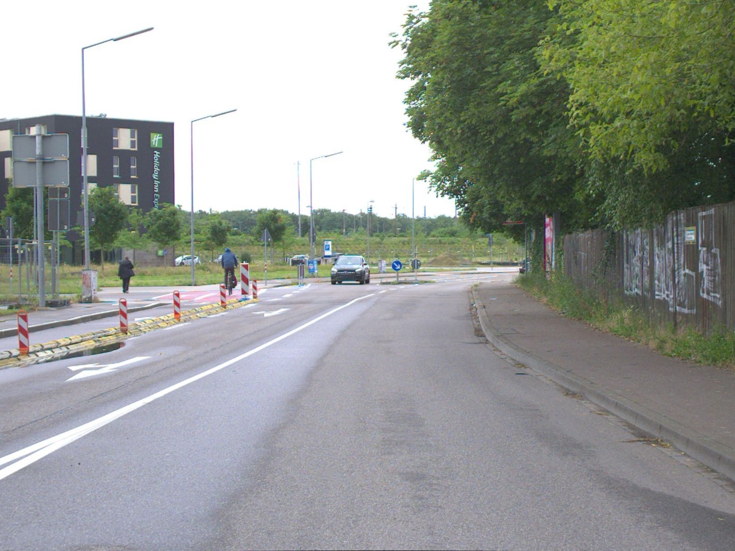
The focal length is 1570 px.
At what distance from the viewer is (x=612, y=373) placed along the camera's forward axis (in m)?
19.5

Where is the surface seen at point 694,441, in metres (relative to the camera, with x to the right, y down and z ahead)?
(2.62, 1.32, 12.57)

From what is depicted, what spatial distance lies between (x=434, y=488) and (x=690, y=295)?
44.6 ft

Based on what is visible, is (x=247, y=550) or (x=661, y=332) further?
(x=661, y=332)

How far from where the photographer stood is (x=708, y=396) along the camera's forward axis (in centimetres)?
1629

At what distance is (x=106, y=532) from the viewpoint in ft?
29.5

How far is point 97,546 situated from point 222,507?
4.69 feet

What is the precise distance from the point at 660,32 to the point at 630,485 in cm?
343

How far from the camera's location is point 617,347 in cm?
2431

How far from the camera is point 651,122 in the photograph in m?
13.9

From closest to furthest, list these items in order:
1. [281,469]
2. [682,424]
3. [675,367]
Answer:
[281,469]
[682,424]
[675,367]

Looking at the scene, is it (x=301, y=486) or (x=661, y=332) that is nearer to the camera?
(x=301, y=486)

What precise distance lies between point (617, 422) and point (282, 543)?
723 centimetres

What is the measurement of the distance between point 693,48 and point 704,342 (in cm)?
1176

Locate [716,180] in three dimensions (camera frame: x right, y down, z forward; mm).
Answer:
(6205, -1673, 27981)

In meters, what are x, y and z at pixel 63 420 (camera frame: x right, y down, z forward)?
(-2.90, 1.37, 14.97)

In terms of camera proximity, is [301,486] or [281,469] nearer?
[301,486]

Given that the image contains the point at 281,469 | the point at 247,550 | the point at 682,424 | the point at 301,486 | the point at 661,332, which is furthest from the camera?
the point at 661,332

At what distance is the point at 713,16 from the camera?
35.4 ft

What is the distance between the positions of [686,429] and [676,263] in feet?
39.6

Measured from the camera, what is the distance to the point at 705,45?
1123 centimetres

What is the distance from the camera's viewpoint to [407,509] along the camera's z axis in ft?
32.6

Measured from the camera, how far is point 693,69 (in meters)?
11.5
